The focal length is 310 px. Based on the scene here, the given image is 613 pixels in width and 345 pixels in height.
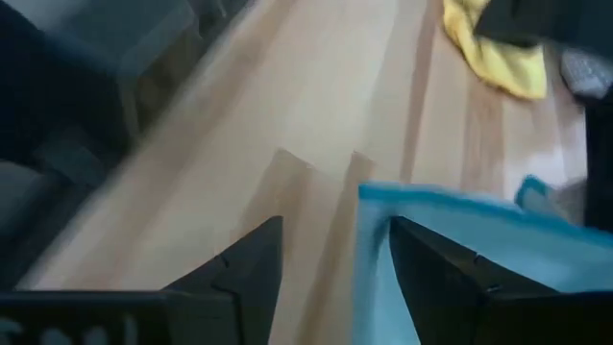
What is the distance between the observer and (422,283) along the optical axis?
0.271 ft

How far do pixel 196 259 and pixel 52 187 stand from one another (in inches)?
2.40

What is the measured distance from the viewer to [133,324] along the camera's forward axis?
35mm

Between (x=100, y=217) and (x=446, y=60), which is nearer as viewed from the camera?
(x=100, y=217)

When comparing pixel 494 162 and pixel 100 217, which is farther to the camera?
pixel 494 162

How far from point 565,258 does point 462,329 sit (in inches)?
3.60

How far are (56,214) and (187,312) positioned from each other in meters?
0.11

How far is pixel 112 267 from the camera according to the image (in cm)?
11.8

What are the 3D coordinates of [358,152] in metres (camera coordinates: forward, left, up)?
(0.196, -0.033, 0.013)

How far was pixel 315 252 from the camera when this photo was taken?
0.16 metres

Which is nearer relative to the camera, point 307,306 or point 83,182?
point 83,182

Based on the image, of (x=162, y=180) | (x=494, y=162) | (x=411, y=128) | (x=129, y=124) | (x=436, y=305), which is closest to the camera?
(x=436, y=305)

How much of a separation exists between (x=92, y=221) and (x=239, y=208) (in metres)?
0.06

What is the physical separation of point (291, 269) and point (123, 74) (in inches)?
4.14

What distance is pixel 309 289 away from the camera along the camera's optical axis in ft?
0.49

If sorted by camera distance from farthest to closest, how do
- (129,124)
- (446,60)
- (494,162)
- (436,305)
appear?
(446,60) → (494,162) → (129,124) → (436,305)

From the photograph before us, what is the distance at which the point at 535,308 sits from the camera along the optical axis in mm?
48

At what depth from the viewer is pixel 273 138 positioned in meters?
0.17

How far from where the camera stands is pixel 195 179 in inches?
5.72

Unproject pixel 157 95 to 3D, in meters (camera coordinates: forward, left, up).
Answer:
(0.126, 0.060, 0.031)

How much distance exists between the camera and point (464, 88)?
0.930 ft

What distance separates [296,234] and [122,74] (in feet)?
0.33

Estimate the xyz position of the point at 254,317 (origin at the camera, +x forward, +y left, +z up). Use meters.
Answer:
(0.068, 0.011, -0.032)
